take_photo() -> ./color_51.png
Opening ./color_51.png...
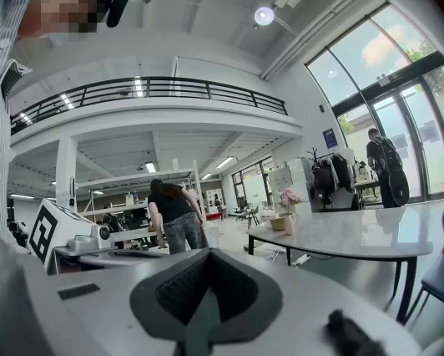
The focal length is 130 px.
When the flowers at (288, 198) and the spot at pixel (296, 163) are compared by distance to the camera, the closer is the flowers at (288, 198).
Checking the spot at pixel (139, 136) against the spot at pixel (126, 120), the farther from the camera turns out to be the spot at pixel (139, 136).
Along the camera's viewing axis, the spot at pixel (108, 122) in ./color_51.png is 1.49 meters out.
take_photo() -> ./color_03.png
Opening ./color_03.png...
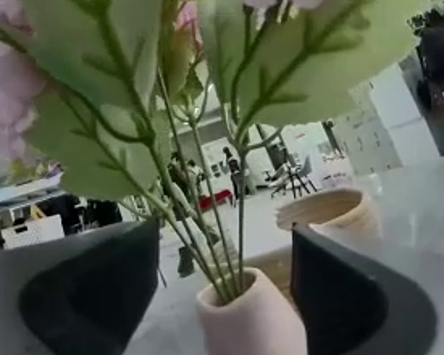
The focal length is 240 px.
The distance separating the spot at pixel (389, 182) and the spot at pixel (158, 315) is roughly 0.51 meters.
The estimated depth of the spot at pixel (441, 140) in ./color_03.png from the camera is 2.19 meters.
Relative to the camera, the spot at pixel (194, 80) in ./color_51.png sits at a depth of 2.56 meters.
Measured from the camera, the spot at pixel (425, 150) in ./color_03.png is 2.29 meters away.
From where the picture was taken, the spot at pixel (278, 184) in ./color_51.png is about 4.03 meters away.
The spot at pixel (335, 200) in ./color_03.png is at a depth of 0.34 meters.
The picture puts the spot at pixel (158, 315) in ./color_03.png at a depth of 0.39 meters.
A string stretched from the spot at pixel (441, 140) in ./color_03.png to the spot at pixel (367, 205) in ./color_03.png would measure 3.03 meters.
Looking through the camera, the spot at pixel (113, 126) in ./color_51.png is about 1.52 meters away.
